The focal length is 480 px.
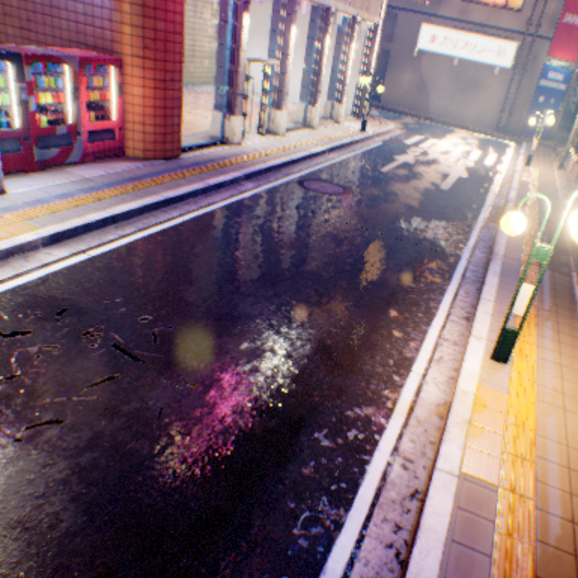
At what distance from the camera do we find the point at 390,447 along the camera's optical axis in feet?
15.8

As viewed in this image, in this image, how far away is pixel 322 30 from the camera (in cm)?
1772

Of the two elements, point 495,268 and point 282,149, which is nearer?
point 495,268

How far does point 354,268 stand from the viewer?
858 centimetres

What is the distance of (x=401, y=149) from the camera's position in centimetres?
1983

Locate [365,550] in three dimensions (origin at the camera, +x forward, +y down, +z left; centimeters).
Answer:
(379, 210, -63)

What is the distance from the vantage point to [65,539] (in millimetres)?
3763

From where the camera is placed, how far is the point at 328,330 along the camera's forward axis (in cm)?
666

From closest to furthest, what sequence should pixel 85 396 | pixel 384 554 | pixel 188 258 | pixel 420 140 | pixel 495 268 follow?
1. pixel 384 554
2. pixel 85 396
3. pixel 188 258
4. pixel 495 268
5. pixel 420 140

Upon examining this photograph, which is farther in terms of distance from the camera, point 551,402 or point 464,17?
point 464,17

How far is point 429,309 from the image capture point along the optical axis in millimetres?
7561

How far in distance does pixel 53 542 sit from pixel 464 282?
7256mm

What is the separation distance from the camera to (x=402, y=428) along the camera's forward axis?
16.6ft

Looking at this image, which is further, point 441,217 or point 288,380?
point 441,217

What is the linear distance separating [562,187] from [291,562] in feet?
59.1

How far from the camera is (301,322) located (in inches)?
266

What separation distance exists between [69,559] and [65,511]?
422 mm

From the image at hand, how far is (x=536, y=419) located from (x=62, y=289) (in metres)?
6.13

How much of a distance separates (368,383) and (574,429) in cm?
239

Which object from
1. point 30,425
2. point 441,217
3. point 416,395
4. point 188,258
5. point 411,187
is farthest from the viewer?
point 411,187

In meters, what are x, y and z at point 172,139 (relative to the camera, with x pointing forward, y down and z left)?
(12.03, -3.55, 2.65)

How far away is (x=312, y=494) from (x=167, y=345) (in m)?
2.62

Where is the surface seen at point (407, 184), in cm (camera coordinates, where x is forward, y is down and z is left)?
(1471, -327, -376)
